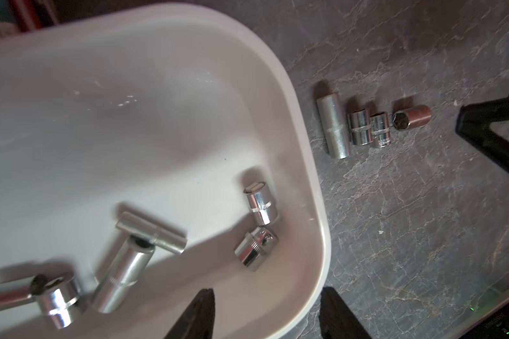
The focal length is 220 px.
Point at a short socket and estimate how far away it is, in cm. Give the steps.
Pixel: (261, 201)
Edges: (252, 184), (271, 222)
Apparent span = sqrt((271 - 252)^2 + (222 - 184)^2) = 42 px
Physical span: about 3.2 cm
Depth = focal length * physical span / apparent span = 220 * 3.2 / 42 = 16.8 cm
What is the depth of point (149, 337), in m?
0.155
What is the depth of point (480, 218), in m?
0.258
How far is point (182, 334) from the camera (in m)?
0.068
